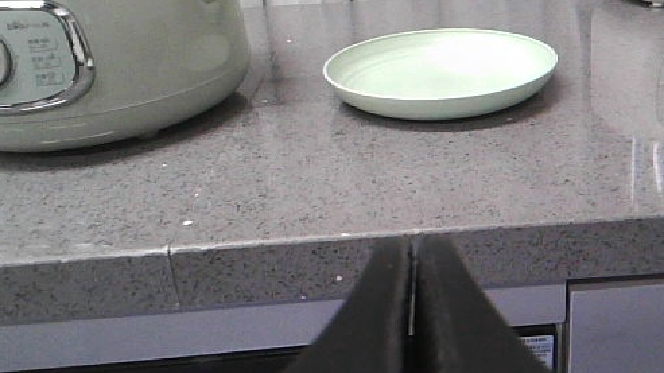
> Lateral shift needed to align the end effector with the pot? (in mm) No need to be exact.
202 mm to the left, more or less.
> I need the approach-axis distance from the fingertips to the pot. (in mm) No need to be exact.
The pot is 344 mm ahead.
